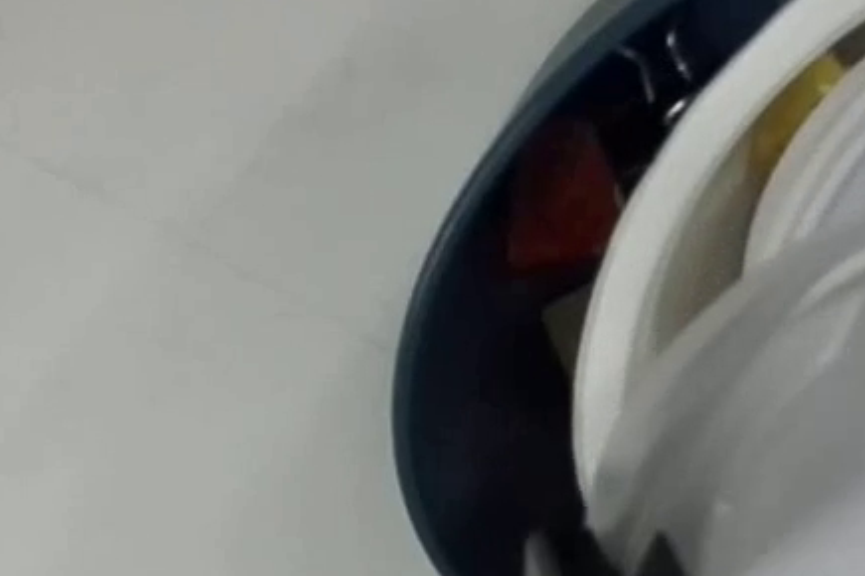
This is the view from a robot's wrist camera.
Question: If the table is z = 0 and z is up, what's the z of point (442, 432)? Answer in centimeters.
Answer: Around 6.1 centimetres.

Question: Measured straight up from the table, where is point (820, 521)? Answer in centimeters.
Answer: Around 12.0 centimetres.

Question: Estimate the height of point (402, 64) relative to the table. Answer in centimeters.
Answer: Around 0.0 centimetres.

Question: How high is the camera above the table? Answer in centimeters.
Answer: Around 24.9 centimetres.

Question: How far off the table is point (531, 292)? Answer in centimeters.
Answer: Around 2.1 centimetres.

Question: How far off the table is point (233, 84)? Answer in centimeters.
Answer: Around 0.0 centimetres.

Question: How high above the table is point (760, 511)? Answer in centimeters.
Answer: Around 12.1 centimetres.

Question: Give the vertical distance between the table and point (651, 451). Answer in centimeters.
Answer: Around 12.4 centimetres.

